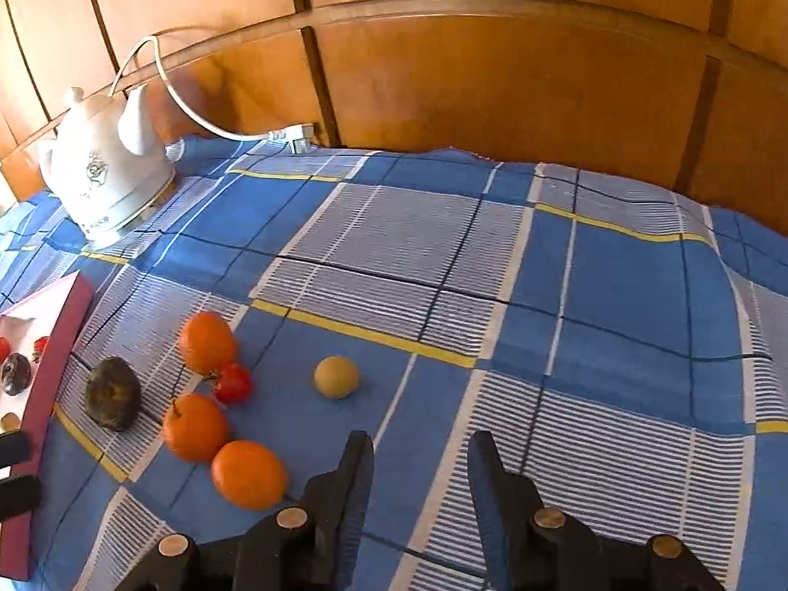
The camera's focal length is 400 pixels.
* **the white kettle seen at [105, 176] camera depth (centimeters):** 30.7
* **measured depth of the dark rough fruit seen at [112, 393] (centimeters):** 20.4
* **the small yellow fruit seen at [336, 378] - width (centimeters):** 2.7
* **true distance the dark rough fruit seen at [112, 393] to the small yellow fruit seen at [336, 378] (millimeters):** 158
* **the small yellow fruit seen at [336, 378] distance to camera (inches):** 8.3
